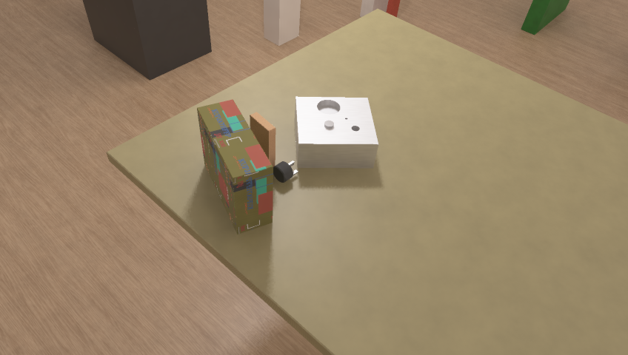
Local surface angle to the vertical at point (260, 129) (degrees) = 1
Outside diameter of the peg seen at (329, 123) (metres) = 0.020
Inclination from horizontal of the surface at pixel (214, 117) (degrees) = 0
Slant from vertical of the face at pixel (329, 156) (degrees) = 0
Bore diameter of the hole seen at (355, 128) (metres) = 0.018
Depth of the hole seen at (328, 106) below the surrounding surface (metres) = 0.016
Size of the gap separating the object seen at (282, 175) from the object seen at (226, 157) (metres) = 0.047
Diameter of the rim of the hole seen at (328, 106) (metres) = 0.052
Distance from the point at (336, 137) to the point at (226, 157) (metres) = 0.267
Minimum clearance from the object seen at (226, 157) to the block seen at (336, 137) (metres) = 0.105
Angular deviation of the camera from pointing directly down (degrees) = 44
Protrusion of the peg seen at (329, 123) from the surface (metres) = 0.006
